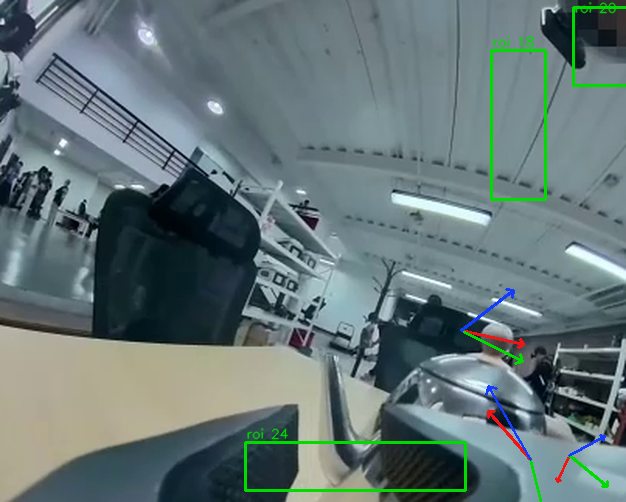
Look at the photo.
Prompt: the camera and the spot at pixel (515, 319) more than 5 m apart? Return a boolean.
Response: false

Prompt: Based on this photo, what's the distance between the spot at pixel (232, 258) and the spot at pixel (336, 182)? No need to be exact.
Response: Just about 2.8 m.

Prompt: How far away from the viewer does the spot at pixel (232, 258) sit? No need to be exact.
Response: Roughly 0.6 m.

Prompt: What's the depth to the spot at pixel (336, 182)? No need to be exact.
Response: The spot at pixel (336, 182) sits about 3.1 m away.

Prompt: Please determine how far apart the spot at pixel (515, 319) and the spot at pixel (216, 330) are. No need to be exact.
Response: It's about 4.8 m.

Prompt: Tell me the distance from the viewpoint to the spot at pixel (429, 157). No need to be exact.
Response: Maybe 2.0 m.

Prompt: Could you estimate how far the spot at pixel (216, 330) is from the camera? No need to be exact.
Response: Its depth is about 0.6 m.

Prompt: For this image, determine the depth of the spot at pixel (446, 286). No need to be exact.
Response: The spot at pixel (446, 286) sits about 3.7 m away.

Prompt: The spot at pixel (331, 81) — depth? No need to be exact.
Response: 1.7 m, roughly.

